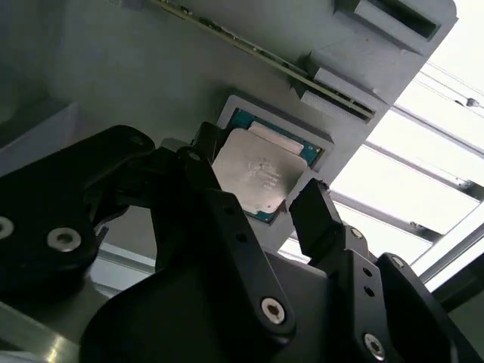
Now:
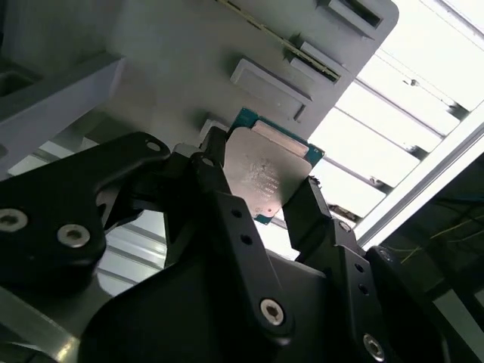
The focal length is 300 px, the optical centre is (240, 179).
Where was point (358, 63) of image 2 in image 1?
[395, 86]
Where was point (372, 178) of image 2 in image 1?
[413, 222]
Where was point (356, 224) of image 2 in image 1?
hidden
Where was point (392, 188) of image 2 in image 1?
[442, 235]
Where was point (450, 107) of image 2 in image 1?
out of view
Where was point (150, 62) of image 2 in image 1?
[109, 106]
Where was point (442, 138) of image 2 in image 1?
out of view
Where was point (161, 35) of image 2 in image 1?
[118, 71]
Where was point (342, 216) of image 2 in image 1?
hidden
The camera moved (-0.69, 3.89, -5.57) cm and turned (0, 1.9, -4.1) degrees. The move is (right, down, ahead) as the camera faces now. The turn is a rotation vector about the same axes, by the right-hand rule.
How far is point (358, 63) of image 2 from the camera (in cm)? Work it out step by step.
Same point in image 1: (395, 86)
Lens distortion: small
With the camera's turn undone = (395, 86) rotated by (0, -1.9, 4.1) degrees = (389, 98)
Parallax in y = 98 - 63 = 35 px
Pixels from centre = 98 - 179 = -81 px
Depth = (focal length × move down - pixels from centre × move ahead) / parallax = (300 × 3.89 - (-81) × (-5.57)) / 35 = (1167 - 451.17) / 35 = 715.83 / 35 = 20.5 cm
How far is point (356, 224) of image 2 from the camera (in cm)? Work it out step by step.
Same point in image 1: hidden, so can't triangulate
Depth by eye ≈ 28.5 cm
